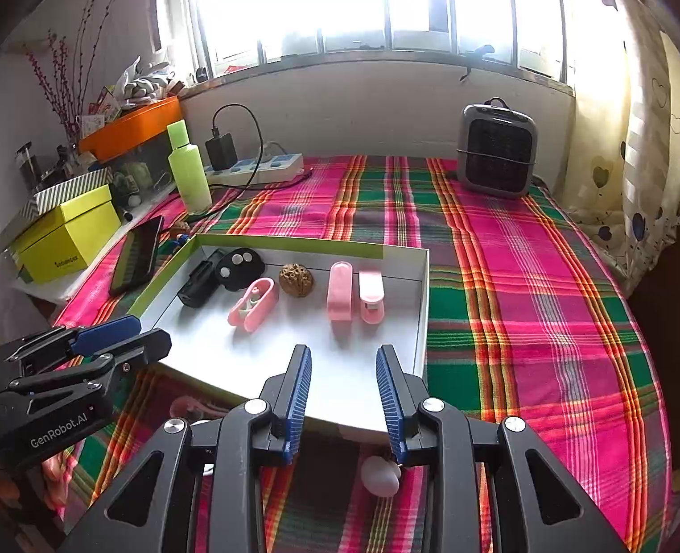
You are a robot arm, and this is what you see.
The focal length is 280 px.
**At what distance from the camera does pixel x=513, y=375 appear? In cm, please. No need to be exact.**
16 cm.

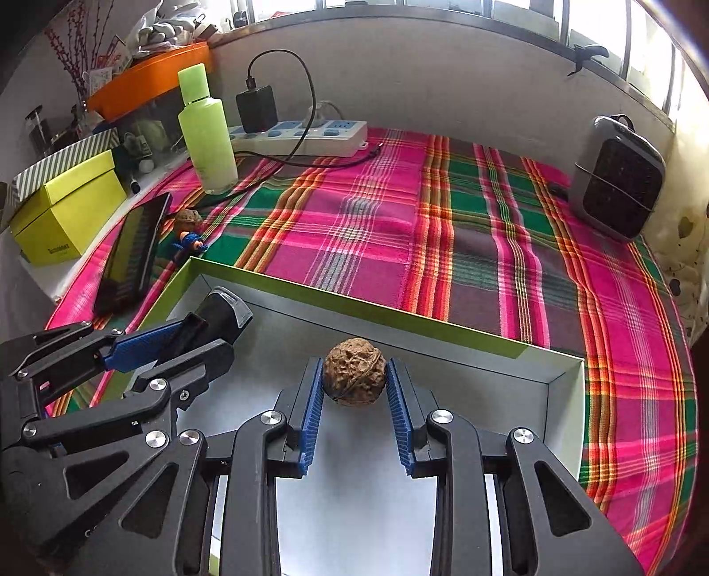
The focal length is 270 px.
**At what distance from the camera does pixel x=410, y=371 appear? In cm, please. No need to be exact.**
14 cm.

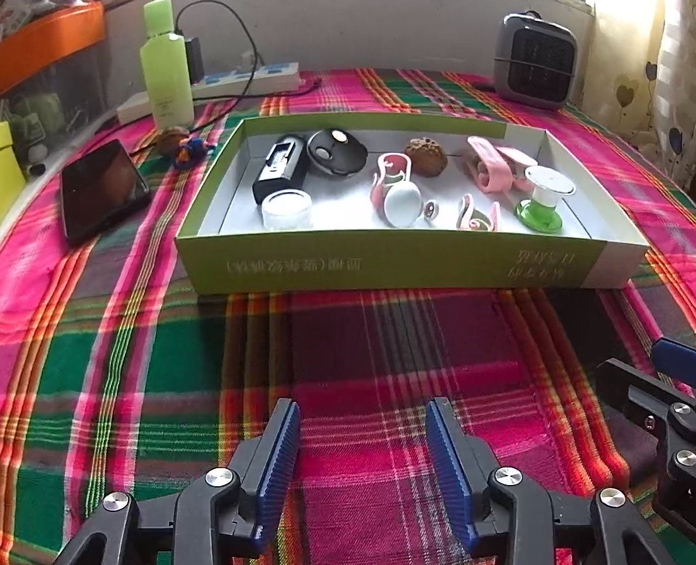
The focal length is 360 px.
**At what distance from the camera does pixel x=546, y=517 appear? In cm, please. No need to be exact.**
5 cm.

